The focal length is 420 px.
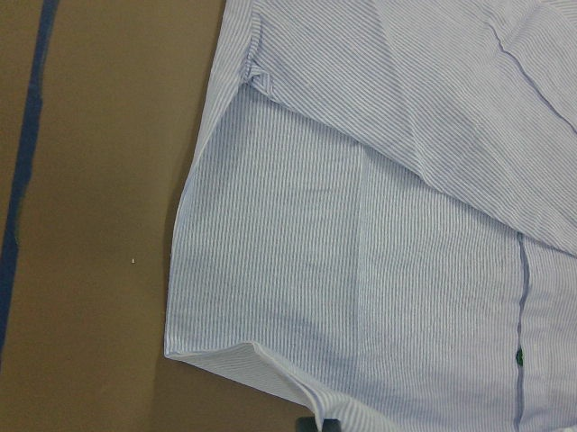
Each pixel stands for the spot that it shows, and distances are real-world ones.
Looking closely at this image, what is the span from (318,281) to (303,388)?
12.5 centimetres

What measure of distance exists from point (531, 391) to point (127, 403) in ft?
0.97

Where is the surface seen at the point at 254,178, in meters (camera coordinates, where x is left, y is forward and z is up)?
(0.024, 0.291, 0.028)

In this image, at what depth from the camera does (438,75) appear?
0.32 m

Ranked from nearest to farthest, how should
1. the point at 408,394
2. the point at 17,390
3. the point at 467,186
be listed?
the point at 17,390 → the point at 408,394 → the point at 467,186

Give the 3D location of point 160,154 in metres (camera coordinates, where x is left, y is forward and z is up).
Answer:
(0.086, 0.279, 0.043)

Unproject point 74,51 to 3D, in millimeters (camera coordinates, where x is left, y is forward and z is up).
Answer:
(139, 271, 108)

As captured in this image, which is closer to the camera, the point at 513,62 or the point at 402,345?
the point at 402,345

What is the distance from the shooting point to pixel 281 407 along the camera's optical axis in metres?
0.29

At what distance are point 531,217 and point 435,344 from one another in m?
0.13

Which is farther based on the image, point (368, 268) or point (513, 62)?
point (513, 62)

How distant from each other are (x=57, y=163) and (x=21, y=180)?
0.02 metres

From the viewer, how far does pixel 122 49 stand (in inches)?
10.92

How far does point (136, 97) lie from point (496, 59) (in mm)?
270

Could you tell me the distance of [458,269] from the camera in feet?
1.04

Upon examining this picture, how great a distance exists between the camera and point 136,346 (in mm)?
273

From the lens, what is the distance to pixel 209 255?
11.18 inches

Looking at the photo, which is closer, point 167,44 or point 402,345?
point 167,44

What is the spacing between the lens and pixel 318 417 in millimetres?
165

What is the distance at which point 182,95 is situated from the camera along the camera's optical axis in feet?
0.93

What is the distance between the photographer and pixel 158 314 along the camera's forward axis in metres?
0.28

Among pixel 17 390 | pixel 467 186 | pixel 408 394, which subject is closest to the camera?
pixel 17 390

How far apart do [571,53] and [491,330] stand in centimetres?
23.4
